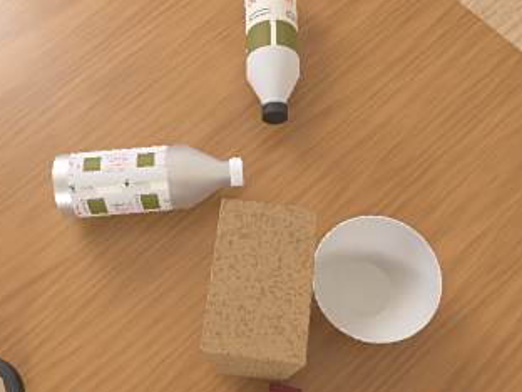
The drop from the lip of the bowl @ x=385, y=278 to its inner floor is 2.3 inches.
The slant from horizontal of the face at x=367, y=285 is 0 degrees.
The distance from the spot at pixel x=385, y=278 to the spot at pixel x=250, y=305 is 10.7 inches.
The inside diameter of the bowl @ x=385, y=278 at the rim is 4.9 inches.
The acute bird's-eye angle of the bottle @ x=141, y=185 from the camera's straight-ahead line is 80 degrees.
